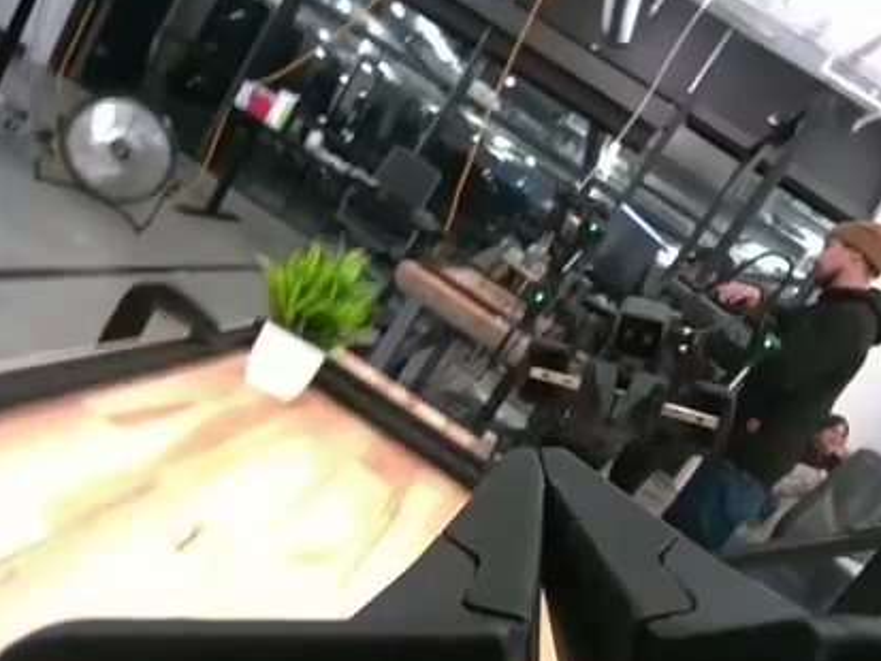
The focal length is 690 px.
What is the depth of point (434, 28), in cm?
440.0
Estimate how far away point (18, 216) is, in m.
2.89
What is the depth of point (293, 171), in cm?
466.0
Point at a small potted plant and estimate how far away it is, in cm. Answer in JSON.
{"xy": [325, 293], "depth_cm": 73.0}
